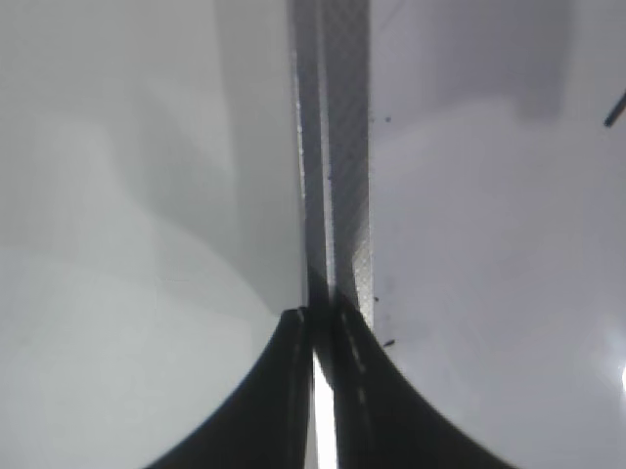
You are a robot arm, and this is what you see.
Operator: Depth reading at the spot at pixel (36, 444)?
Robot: 14.3 cm
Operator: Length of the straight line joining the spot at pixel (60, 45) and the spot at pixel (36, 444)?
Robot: 11.4 cm
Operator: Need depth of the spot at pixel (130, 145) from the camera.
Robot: 11.8 cm
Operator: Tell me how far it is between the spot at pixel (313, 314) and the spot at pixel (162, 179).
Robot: 5.0 cm
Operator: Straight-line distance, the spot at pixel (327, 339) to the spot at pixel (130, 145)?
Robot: 6.6 cm
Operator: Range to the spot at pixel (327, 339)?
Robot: 10.3 cm
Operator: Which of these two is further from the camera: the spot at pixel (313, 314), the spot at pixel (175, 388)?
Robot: the spot at pixel (175, 388)
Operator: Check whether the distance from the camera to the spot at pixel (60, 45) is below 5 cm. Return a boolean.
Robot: false
